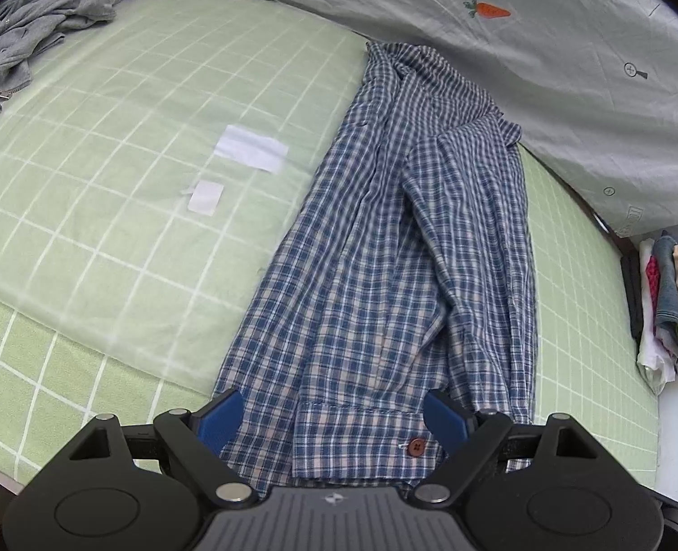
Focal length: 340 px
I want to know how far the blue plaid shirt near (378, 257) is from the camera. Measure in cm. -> about 24.3 cm
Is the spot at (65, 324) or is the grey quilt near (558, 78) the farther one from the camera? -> the grey quilt near (558, 78)
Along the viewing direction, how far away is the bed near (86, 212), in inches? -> about 7.0 in
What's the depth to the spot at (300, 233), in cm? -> about 21.6 cm
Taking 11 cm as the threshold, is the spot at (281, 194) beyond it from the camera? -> yes
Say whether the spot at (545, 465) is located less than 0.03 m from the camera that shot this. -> no
